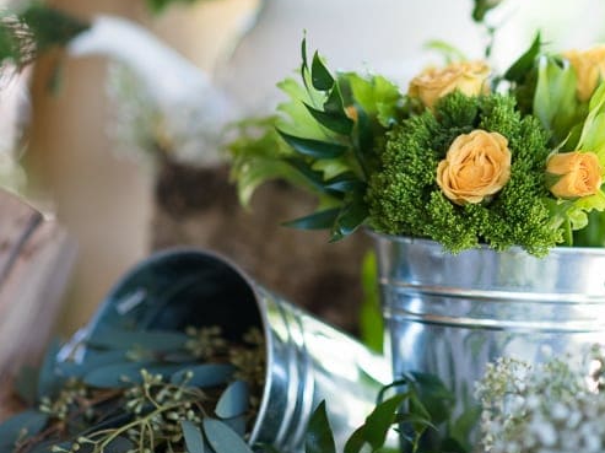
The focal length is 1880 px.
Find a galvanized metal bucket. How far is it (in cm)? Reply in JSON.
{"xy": [281, 324], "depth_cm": 94.6}
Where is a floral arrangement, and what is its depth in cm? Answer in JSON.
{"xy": [516, 149], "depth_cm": 85.5}
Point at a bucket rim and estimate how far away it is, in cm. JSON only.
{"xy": [511, 248], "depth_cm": 87.6}
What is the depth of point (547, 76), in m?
0.890
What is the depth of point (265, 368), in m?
0.934
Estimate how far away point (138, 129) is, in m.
1.225
